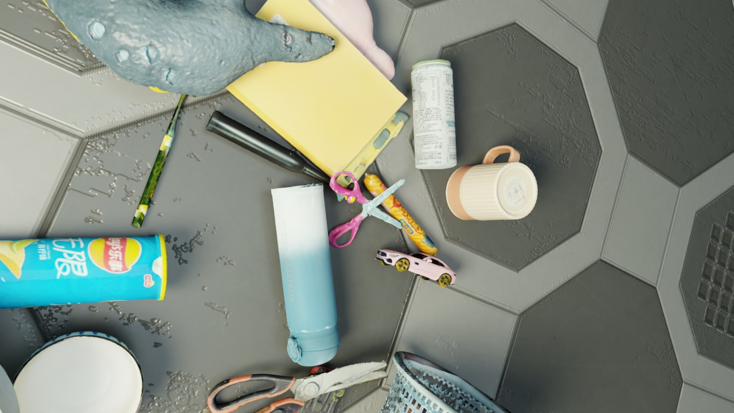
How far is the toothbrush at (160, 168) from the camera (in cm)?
60.1
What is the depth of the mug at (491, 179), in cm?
75.7
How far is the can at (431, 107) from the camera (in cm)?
73.9
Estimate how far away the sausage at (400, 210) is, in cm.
73.5
